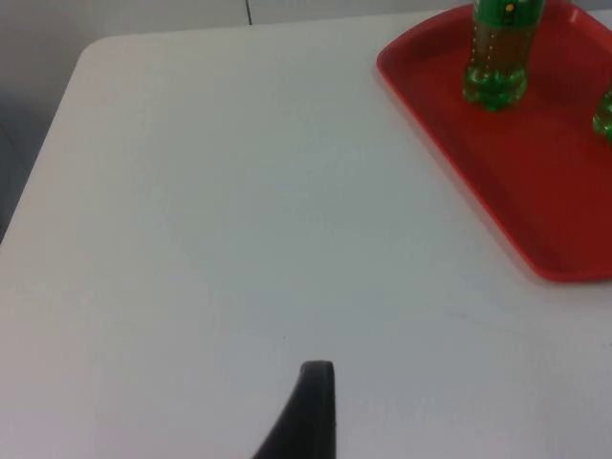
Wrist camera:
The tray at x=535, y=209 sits 51 centimeters from the camera.
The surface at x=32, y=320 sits 48 centimeters from the camera.
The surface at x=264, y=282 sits 48 centimeters from the camera.
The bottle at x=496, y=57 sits 56 centimeters from the camera.
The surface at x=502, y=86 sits 58 centimeters from the camera.
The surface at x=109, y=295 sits 49 centimeters from the camera.
